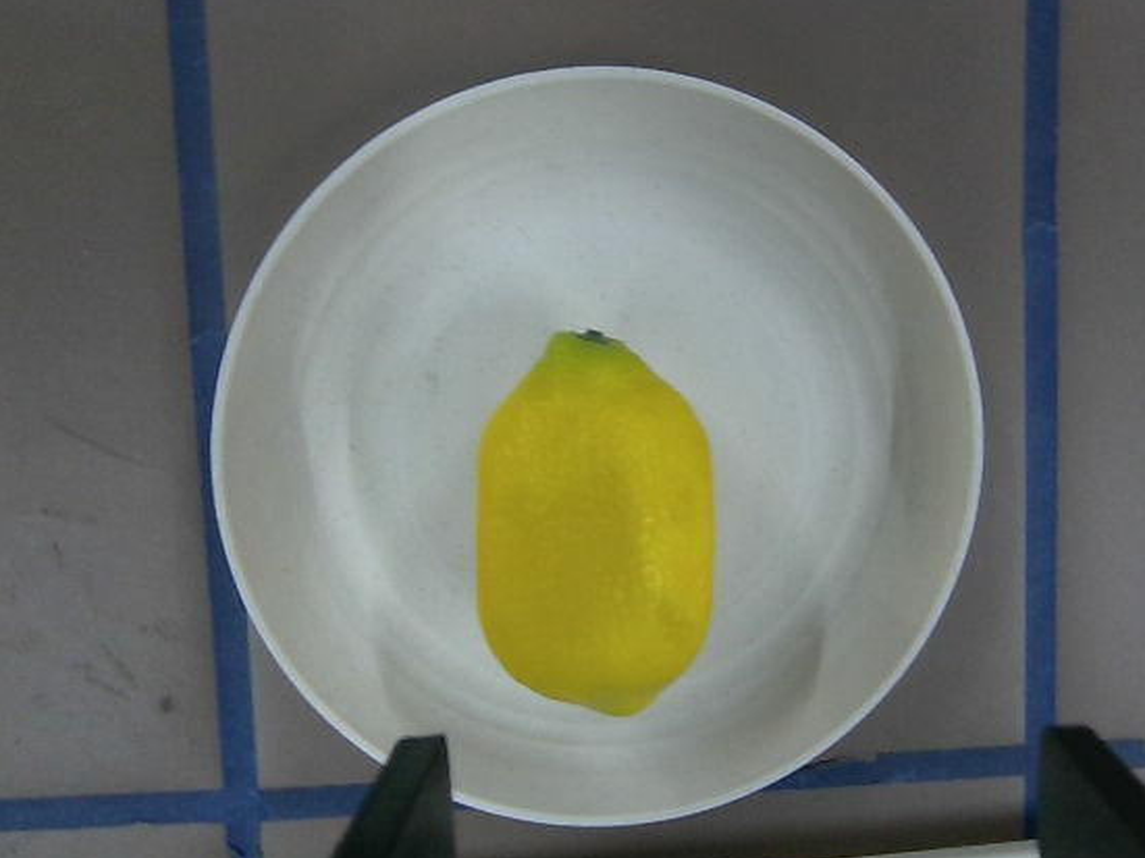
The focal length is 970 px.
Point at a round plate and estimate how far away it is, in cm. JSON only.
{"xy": [828, 283], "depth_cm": 26.6}
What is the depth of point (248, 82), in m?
0.26
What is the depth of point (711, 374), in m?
0.27
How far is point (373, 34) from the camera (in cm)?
25.8
